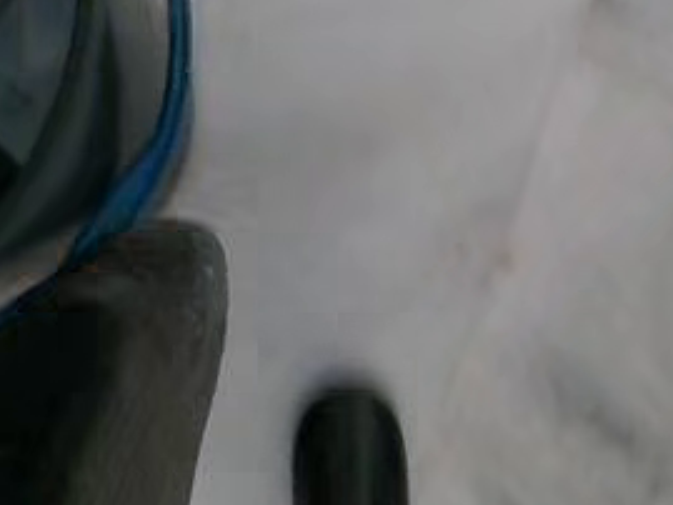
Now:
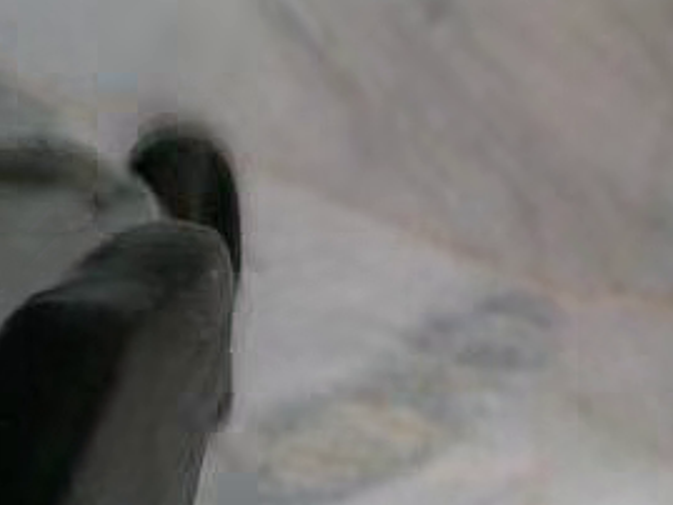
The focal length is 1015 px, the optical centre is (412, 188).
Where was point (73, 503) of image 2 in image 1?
on the gripper
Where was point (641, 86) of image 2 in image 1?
out of view
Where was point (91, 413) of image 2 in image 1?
on the gripper
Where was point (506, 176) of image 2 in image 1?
out of view
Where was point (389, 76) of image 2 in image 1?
out of view
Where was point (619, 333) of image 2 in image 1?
out of view
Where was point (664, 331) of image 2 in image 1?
out of view
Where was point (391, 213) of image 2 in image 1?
out of view
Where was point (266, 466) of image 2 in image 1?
out of view
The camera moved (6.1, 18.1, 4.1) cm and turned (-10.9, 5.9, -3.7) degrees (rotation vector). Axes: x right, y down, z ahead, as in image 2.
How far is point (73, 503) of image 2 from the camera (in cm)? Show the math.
Match in image 1: it moves with the camera, so can't triangulate
Depth ~ 6.0 cm
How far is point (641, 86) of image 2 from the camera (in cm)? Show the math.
Match in image 1: out of view, so can't triangulate
Depth ~ 65.2 cm
